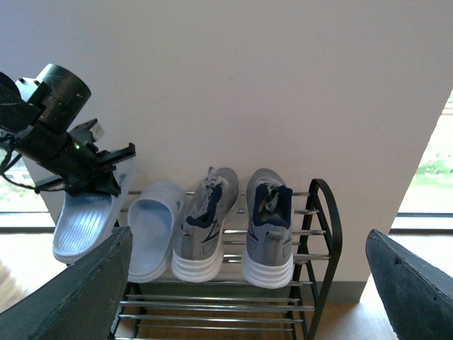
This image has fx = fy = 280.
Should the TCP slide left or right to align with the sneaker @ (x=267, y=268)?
right
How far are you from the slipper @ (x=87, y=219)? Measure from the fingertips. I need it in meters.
0.402 meters
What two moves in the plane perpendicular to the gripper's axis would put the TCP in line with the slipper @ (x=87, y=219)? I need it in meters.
left by 0.223 meters; down by 0.208 meters
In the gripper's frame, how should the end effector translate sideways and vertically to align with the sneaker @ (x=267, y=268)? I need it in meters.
right by 0.053 meters; down by 0.265 meters
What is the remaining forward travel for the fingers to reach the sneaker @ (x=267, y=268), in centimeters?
21.8 centimeters
